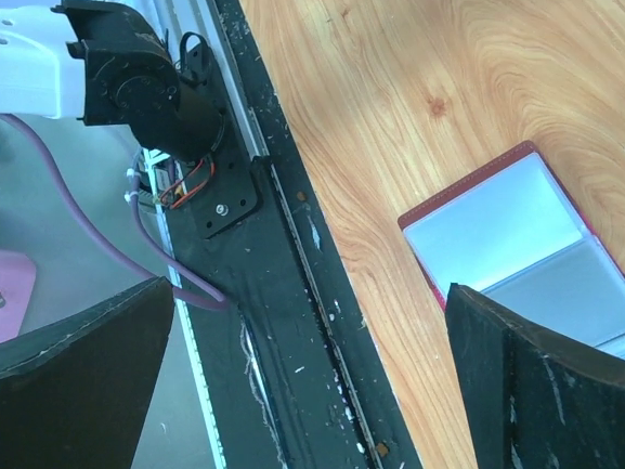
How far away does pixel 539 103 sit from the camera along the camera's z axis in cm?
30.4

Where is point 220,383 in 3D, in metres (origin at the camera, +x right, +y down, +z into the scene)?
(-0.076, 0.124, 0.387)

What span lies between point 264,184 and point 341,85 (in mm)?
107

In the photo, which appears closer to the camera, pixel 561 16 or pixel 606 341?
pixel 606 341

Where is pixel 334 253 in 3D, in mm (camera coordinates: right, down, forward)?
(17, 15, 364)

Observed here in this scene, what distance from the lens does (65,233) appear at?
0.54 meters

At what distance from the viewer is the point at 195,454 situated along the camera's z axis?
0.39 meters

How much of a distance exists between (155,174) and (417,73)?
0.28 m

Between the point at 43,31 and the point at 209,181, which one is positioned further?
the point at 209,181

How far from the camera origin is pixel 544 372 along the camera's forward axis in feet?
0.26

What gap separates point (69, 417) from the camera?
0.09 m

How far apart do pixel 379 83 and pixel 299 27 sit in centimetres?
11.0

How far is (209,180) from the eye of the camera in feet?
1.40

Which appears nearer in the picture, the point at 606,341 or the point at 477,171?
the point at 606,341

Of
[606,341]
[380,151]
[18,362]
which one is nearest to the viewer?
[18,362]

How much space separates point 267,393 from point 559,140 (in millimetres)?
277

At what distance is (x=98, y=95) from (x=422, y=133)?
0.759 ft

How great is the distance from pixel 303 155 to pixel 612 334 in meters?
0.26

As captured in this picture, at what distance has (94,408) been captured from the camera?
10.1cm

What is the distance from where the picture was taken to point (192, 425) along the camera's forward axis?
0.40 meters

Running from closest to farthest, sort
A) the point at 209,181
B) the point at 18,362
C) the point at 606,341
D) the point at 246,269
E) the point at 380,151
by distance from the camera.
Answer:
the point at 18,362 → the point at 606,341 → the point at 380,151 → the point at 246,269 → the point at 209,181

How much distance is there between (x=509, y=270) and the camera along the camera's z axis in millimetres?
286

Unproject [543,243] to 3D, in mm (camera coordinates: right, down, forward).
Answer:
(141, 5, 279)
